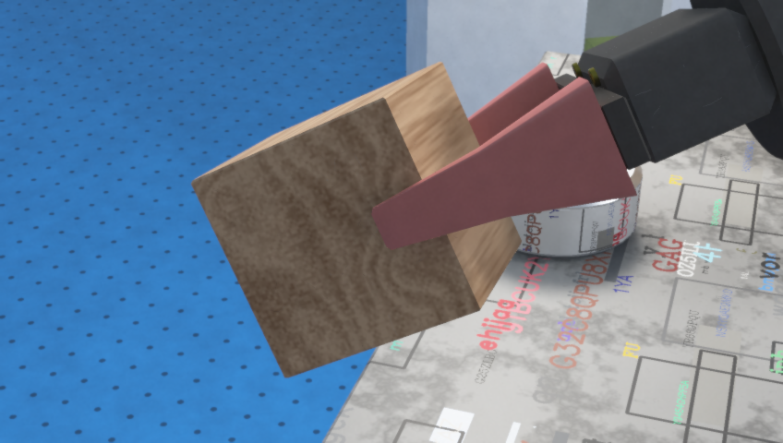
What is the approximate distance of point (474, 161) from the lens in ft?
0.913

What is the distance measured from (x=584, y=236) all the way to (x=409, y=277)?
293mm

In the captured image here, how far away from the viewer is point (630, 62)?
287mm

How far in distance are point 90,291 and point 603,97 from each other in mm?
2028

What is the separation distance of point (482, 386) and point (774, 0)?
0.830 feet

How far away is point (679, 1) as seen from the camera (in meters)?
1.735

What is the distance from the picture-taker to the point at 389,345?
1.716ft

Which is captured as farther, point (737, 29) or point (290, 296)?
point (290, 296)

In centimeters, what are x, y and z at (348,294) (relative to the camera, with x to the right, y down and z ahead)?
(-1.1, 1.8, 30.2)

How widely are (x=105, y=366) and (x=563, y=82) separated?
1768 mm

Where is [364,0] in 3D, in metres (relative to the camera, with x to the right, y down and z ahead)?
(-0.081, -0.654, 3.563)

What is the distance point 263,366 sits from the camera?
2.013 m

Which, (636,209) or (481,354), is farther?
(636,209)

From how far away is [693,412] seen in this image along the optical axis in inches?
19.07

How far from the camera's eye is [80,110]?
288.9cm

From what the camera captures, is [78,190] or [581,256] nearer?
[581,256]

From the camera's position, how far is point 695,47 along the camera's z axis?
0.285 meters
